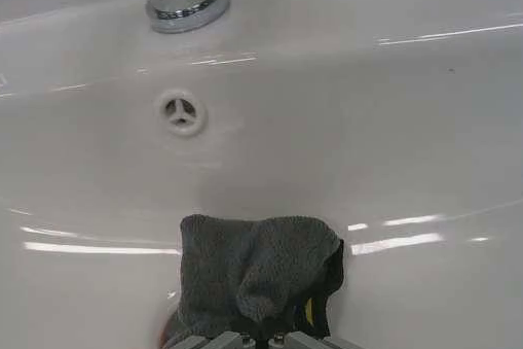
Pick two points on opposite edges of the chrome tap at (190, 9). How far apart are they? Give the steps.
Real size ≈ 4.6 cm
Edges: (146, 9), (226, 9)
Size in the image = 226 - 146 = 80 px
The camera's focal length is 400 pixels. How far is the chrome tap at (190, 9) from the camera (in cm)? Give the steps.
Depth = focal length * real size / size in the image = 400 * 4.6 / 80 = 23.0 cm
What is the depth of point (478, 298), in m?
0.22
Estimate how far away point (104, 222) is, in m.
0.28
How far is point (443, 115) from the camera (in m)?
0.19
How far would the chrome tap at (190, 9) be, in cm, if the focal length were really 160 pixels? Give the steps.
Depth = focal length * real size / size in the image = 160 * 4.6 / 80 = 9.2 cm
